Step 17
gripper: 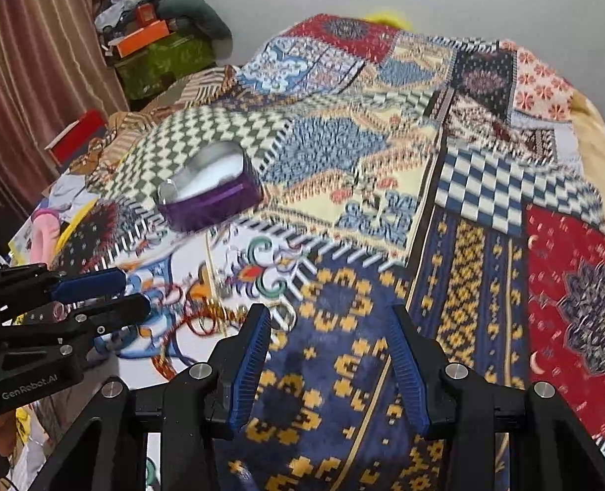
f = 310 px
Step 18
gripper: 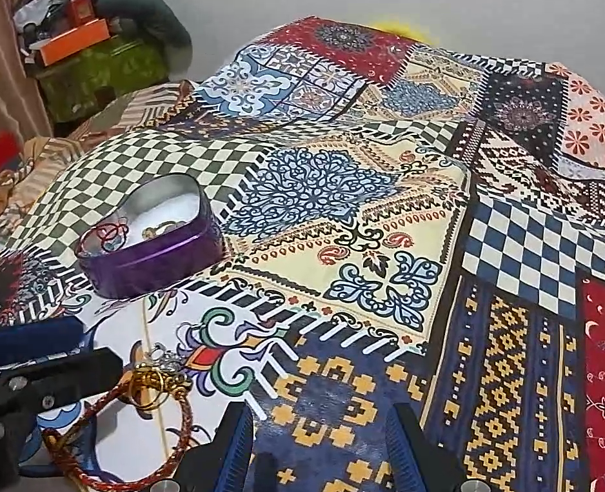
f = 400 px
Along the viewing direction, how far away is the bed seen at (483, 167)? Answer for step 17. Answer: 242 mm
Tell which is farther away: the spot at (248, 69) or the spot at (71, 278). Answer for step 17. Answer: the spot at (248, 69)
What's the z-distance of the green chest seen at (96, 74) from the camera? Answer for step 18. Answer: 1334 mm
